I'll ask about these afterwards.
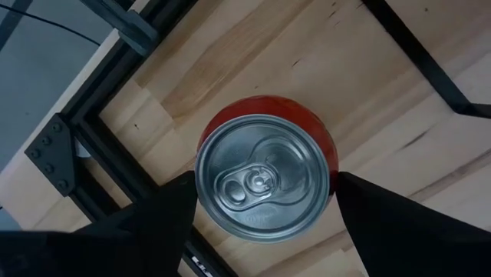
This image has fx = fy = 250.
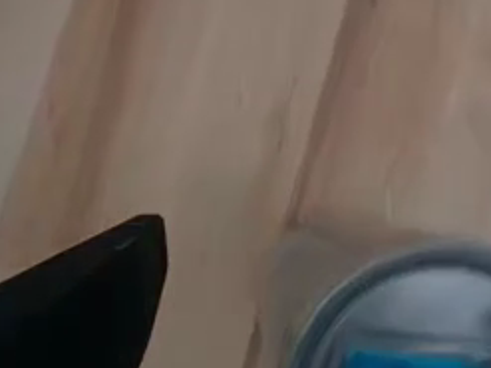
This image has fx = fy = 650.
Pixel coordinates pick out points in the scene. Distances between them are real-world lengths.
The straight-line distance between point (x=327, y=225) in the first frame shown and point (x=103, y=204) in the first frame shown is 22 centimeters.
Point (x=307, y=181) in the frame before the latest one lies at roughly 9 centimeters from the camera.
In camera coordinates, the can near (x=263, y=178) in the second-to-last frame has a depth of 9 centimeters.
